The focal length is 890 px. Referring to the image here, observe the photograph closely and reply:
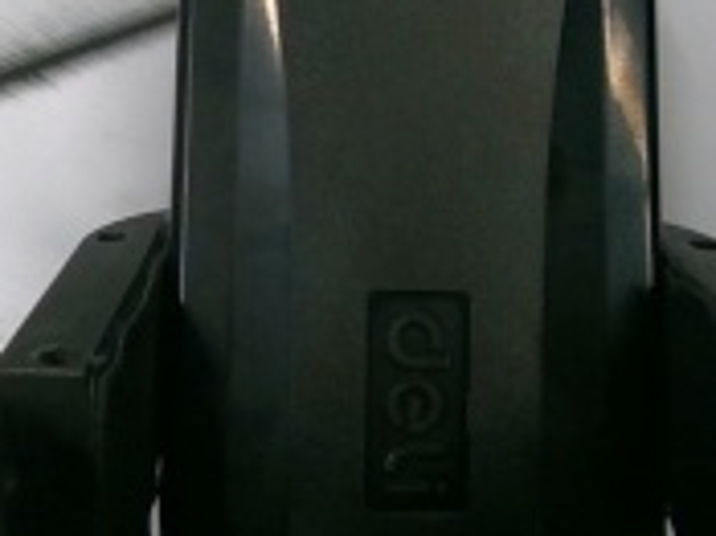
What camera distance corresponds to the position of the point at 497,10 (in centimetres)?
8.0

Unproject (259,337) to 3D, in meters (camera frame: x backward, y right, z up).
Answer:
(-0.078, -0.009, -0.006)

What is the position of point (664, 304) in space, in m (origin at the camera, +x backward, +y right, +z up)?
(-0.082, 0.027, -0.003)

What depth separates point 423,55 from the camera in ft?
0.261

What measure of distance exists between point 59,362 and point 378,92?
0.036m

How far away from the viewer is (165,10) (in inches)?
4.70

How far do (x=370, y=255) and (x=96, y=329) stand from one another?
0.080 ft

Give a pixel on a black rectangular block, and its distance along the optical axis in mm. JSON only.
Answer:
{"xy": [419, 92], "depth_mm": 79}

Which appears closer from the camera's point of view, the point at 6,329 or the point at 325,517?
the point at 325,517

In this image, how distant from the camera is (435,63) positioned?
0.261ft

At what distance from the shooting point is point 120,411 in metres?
0.067

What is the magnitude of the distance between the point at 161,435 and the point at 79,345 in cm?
1.6

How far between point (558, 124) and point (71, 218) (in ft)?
0.212

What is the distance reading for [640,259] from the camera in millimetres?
81

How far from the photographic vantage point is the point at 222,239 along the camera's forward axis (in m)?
0.078

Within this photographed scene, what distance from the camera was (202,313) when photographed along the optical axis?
0.254 feet

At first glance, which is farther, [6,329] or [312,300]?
[6,329]
